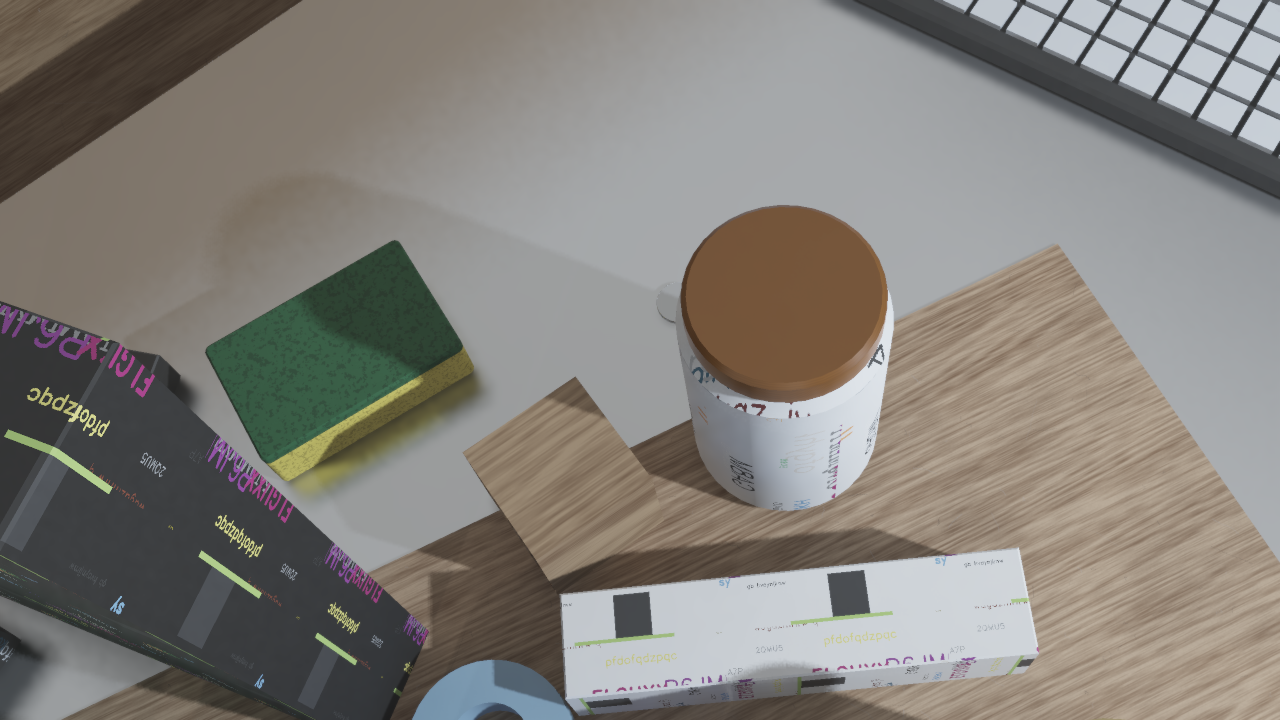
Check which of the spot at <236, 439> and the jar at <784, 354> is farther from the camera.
I think the spot at <236, 439>.

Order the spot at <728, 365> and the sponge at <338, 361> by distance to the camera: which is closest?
That would be the spot at <728, 365>.

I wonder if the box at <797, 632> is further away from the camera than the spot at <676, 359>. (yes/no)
no

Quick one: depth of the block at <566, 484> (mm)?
541 mm or so.

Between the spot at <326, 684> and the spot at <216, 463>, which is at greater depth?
The spot at <326, 684> is further away.

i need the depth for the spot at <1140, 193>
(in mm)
Its depth is about 629 mm.

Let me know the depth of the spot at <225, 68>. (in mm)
Somewhere near 708 mm.

